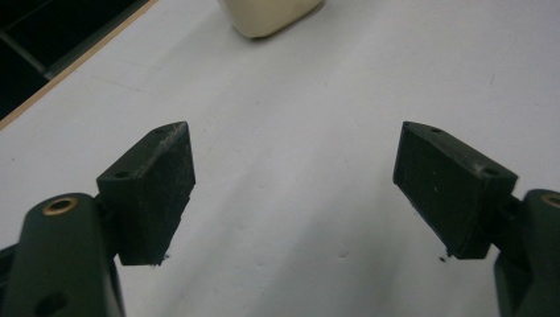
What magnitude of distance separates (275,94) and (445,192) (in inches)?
5.20

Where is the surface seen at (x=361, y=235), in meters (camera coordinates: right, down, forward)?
(0.034, 0.032, 0.119)

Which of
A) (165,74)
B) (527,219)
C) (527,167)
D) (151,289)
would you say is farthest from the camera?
(165,74)

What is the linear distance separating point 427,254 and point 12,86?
168.0 cm

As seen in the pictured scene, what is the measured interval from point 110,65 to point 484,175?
36.0cm

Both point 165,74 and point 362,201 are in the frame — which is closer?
point 362,201

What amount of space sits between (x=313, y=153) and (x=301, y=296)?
0.229ft

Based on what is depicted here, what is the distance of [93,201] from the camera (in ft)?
0.24

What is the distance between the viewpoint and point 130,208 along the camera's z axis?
0.07m

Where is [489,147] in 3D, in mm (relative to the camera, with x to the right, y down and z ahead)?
(91, -5, 123)

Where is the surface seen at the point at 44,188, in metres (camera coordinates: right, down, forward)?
(-0.179, 0.022, 0.215)

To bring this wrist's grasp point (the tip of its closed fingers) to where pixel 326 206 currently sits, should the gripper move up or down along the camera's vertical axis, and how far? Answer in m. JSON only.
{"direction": "down", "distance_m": 0.027}

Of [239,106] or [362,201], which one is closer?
[362,201]

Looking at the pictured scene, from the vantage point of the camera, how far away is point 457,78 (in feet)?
0.49

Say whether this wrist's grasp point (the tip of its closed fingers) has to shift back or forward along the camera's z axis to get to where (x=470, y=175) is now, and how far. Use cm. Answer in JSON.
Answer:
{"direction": "back", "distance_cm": 3.6}

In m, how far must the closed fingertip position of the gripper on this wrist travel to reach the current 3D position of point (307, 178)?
0.04

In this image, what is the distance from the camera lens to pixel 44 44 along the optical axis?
127.2 centimetres

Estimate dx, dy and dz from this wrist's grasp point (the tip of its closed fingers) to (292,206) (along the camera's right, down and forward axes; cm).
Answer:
(0.1, 2.7, 3.0)

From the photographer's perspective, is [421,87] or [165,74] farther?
[165,74]

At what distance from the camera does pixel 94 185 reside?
197mm

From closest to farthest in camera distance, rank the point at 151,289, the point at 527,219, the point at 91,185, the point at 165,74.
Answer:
the point at 527,219 → the point at 151,289 → the point at 91,185 → the point at 165,74

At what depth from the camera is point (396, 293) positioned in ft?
0.34

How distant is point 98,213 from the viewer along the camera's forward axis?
0.231 feet

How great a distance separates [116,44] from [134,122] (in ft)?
0.60

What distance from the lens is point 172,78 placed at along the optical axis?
25.1cm

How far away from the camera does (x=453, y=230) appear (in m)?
0.08

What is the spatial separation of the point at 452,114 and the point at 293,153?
81 mm
